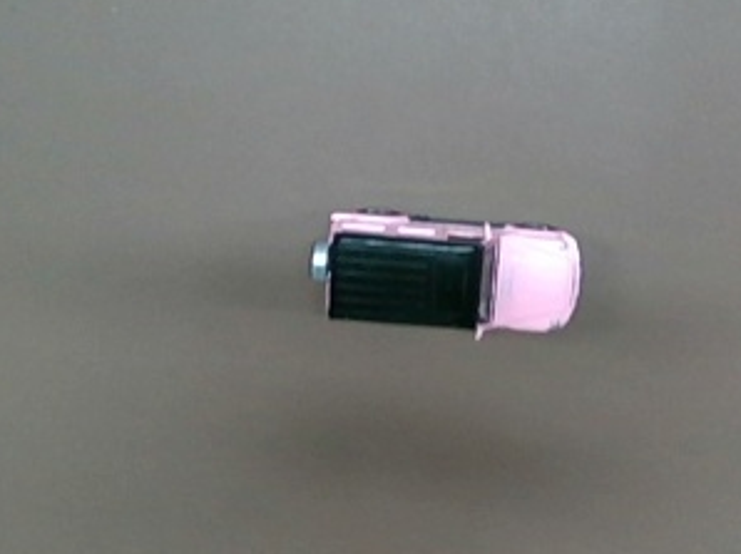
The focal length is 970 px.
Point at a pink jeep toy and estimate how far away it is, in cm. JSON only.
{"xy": [394, 267], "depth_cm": 45.6}
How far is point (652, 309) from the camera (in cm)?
50.7
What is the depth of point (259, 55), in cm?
47.4
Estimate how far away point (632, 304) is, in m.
0.507
